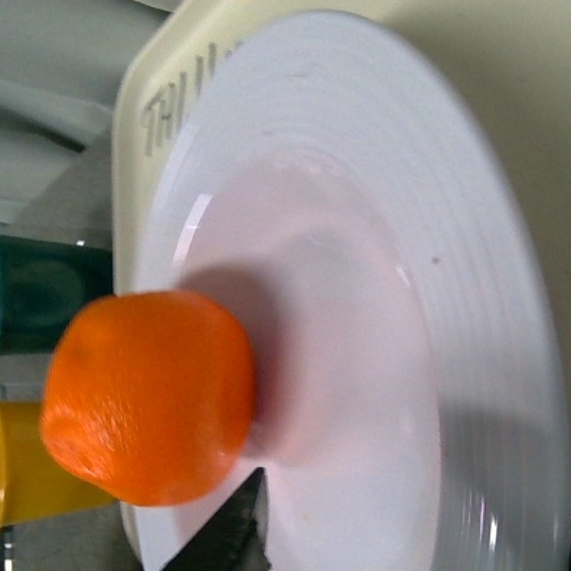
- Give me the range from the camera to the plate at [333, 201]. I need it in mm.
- around 167mm
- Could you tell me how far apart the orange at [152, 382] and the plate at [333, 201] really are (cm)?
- around 8cm
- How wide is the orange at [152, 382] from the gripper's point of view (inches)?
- around 3in
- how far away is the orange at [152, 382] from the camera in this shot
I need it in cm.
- around 17cm
